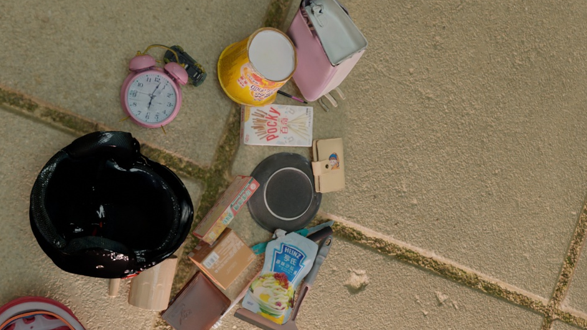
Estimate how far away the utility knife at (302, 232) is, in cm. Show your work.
Edge pixels: (252, 251), (333, 223)
Real size across the line of sight ≈ 18.3 cm
Size in the image = √((333 - 252)² + (251 - 223)²) = 86 px
Focal length ≈ 570 px
Distance from the camera = focal length × real size / size in the image = 570 × 18.3 / 86 = 121.3 cm
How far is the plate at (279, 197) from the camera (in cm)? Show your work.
Edge pixels: (289, 152), (289, 232)
Real size across the line of sight ≈ 17.0 cm
Size in the image = 232 - 152 = 80 px
Distance from the camera = focal length × real size / size in the image = 570 × 17.0 / 80 = 121.1 cm
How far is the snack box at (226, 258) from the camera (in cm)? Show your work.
Edge pixels: (199, 242), (236, 278)
Real size across the line of sight ≈ 10.3 cm
Size in the image = √((236 - 199)² + (278 - 242)²) = 52 px
Distance from the camera = focal length × real size / size in the image = 570 × 10.3 / 52 = 112.9 cm
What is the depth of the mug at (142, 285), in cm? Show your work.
Edge pixels: (108, 292), (176, 266)
Real size across the line of sight ≈ 14.3 cm
Size in the image = √((176 - 108)² + (292 - 266)²) = 73 px
Distance from the camera = focal length × real size / size in the image = 570 × 14.3 / 73 = 111.7 cm
